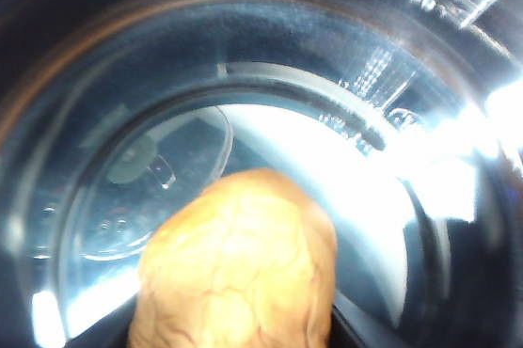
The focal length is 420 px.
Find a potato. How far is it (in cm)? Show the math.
Pixel: (231, 302)
Edges: (138, 293), (331, 303)
Apparent span = √((331 - 138)² + (303 - 293)²) = 193 px
True span ≈ 4.3 cm
Distance from the camera = focal length × true span / apparent span = 420 × 4.3 / 193 = 9.4 cm
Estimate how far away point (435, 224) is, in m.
0.138
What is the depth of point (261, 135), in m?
0.156
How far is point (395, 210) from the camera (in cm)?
14.4
